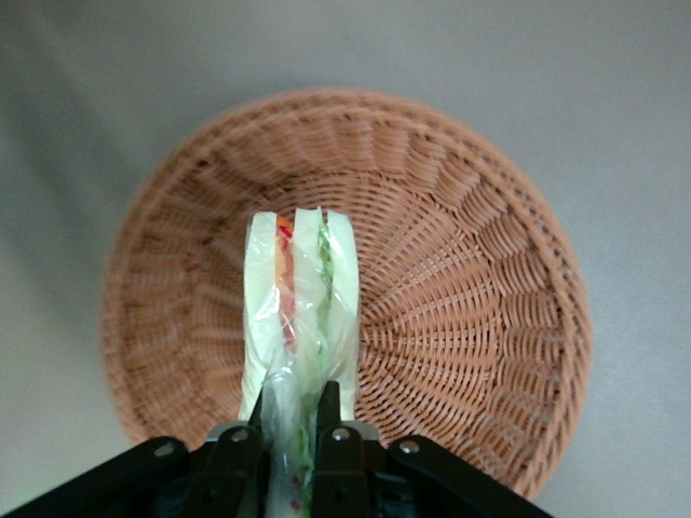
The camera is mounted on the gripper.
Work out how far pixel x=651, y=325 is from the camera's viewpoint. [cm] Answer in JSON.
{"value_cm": 26.5}

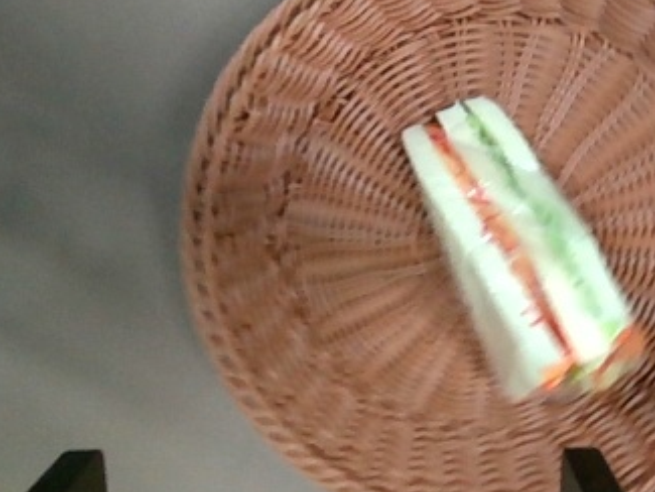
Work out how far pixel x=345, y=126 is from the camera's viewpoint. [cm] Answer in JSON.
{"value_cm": 39.6}

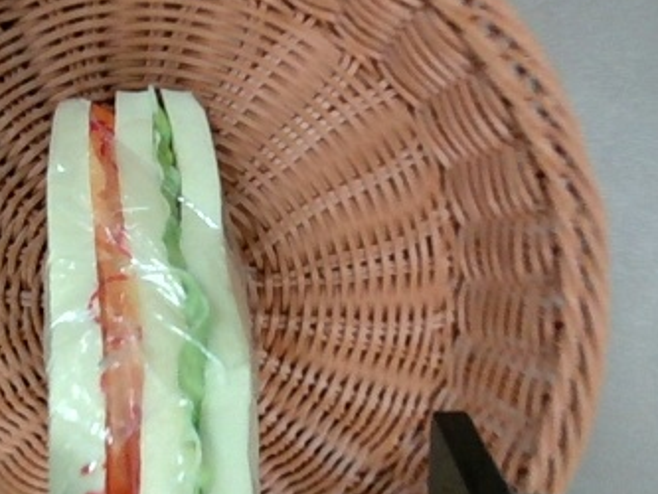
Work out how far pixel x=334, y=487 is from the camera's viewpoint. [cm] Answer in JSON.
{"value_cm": 28.9}

